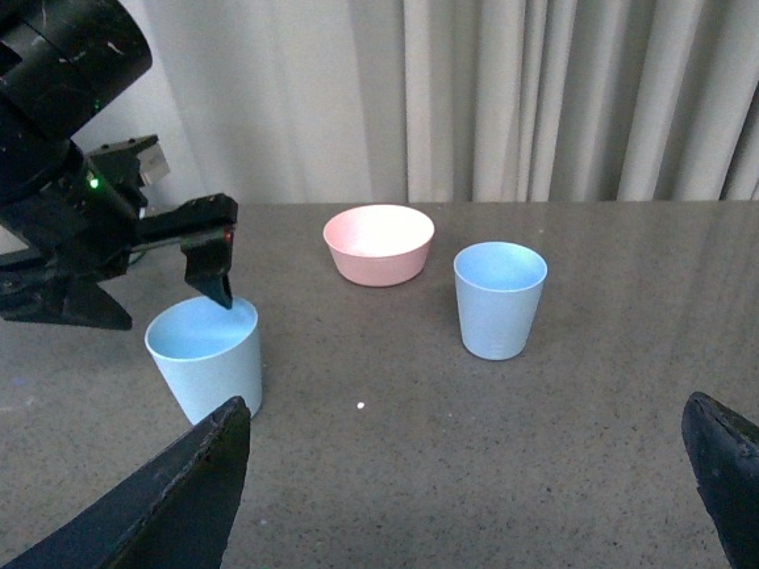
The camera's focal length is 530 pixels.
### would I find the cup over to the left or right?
Right.

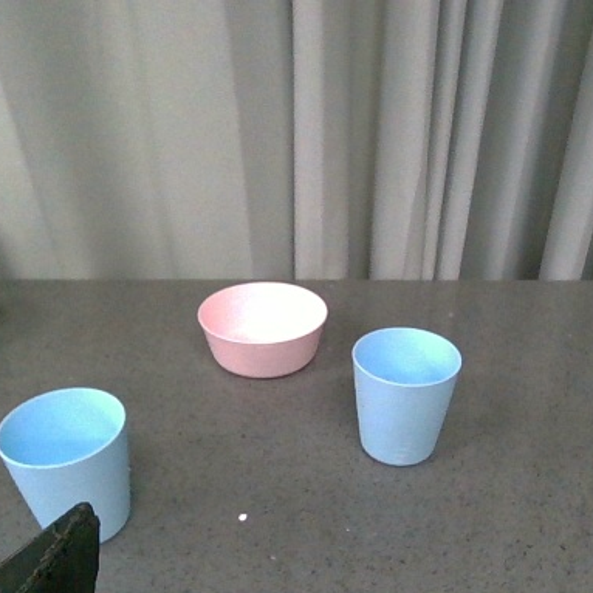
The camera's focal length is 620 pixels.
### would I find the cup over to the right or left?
Right.

